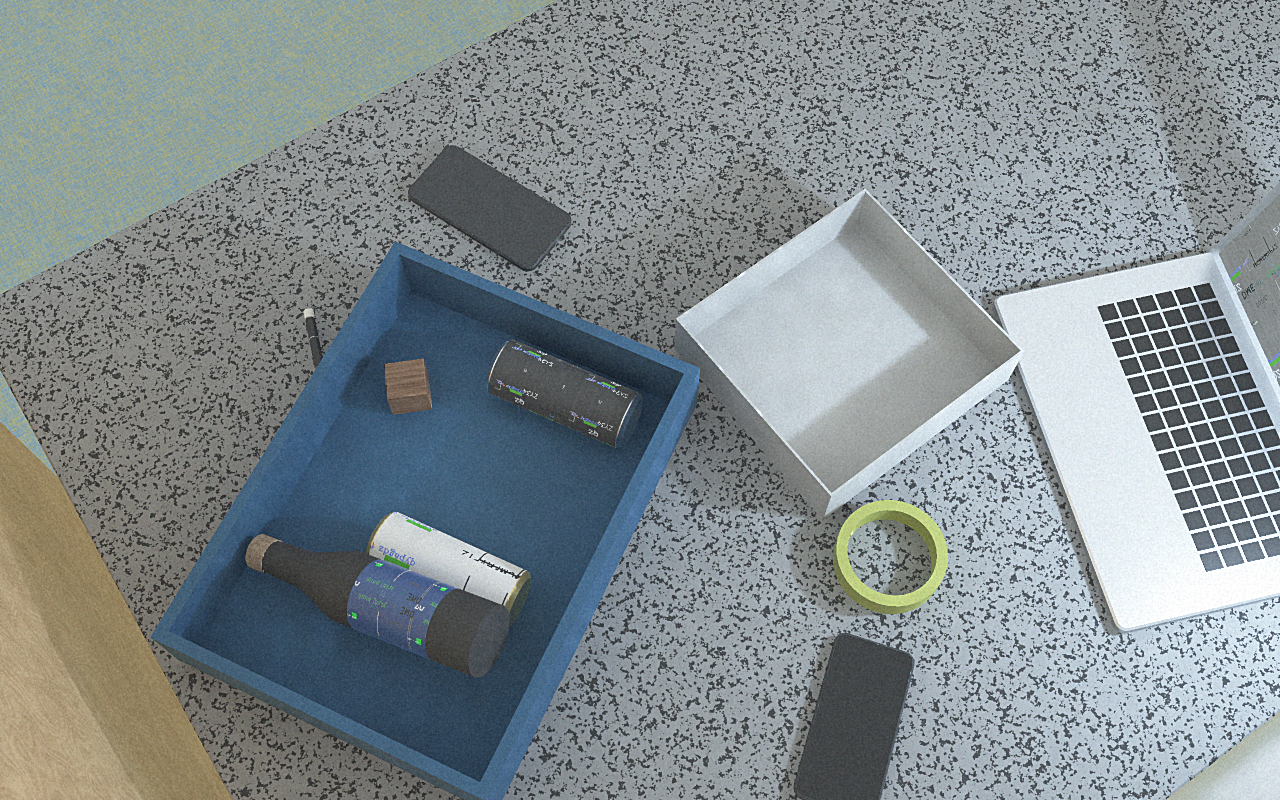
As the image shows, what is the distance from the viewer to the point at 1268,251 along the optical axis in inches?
49.80

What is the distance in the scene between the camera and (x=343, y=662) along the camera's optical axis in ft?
3.896

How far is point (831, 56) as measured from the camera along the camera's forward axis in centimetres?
144.7

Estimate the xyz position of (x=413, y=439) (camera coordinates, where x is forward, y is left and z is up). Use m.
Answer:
(1.271, 0.203, -0.035)

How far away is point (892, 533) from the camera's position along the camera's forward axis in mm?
1237

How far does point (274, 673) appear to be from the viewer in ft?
3.884

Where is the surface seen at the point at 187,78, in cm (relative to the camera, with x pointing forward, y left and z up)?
(250.8, 80.2, 57.0)

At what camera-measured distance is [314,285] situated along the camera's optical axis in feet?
4.391

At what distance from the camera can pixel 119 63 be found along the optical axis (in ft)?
8.271

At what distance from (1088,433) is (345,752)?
700 mm

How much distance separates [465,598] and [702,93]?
0.598 meters

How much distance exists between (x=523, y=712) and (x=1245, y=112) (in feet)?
3.062

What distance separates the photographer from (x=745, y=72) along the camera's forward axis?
1439 millimetres

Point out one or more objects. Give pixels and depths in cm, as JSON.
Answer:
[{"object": "bin", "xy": [845, 351], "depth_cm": 130.6}, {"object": "phone", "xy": [854, 721], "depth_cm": 116.2}]

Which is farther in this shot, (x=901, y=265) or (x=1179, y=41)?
(x=1179, y=41)

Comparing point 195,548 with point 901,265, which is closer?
point 195,548

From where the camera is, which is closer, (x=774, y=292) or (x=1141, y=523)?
(x=1141, y=523)

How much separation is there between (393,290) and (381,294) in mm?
25
